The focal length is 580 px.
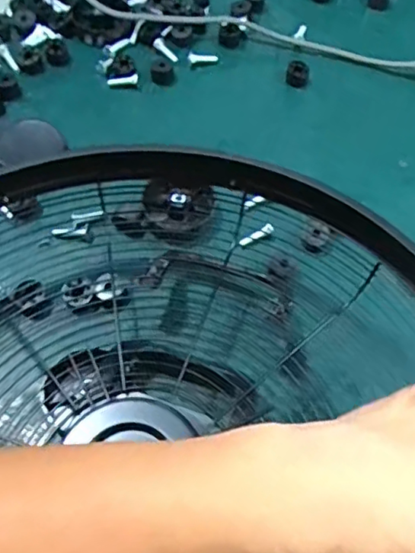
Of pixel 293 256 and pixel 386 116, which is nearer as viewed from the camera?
pixel 293 256

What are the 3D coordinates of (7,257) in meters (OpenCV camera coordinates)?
(-0.154, -0.015, 0.451)

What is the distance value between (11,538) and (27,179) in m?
0.258

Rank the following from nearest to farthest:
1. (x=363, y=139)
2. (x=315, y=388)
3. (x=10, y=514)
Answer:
(x=10, y=514)
(x=315, y=388)
(x=363, y=139)

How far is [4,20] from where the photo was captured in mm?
636

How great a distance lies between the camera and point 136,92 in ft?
2.024

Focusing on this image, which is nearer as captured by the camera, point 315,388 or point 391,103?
point 315,388

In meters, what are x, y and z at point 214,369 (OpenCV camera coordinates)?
(0.005, 0.071, 0.445)

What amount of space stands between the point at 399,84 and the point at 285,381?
1.220ft

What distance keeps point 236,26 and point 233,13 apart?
0.024 m

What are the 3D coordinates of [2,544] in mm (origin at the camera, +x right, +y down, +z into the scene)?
(-86, 113, 250)

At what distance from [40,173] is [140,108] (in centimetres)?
21.0

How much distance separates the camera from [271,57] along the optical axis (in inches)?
25.60

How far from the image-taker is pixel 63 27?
0.635 metres

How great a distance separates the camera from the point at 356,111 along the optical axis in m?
0.616

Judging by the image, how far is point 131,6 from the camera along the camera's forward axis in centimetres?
65.5

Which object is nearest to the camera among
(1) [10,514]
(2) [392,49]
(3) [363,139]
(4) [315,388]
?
(1) [10,514]

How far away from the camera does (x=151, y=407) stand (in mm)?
364

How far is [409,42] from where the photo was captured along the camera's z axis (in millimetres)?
668

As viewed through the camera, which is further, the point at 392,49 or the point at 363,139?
the point at 392,49

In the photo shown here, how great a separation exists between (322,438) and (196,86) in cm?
45.3

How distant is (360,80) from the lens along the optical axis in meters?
0.633

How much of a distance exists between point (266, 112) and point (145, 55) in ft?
0.480
